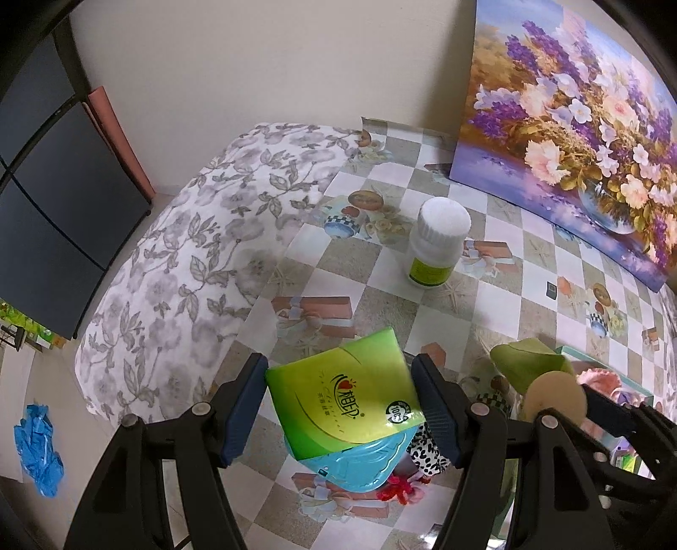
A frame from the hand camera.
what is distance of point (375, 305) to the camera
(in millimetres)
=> Roughly 293 mm from the viewpoint.
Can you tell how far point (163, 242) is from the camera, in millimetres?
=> Point (163, 242) sits about 377 mm away.
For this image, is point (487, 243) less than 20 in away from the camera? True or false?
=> true
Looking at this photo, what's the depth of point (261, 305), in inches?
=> 12.0 in or so.
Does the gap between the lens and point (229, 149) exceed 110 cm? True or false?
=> false
